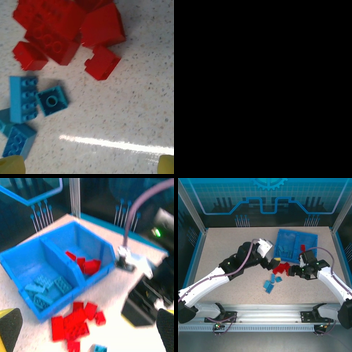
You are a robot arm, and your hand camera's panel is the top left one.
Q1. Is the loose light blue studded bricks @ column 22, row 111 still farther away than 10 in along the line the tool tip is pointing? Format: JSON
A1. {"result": false}

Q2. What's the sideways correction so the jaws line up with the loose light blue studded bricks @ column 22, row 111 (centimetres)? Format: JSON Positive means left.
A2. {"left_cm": 9.1}

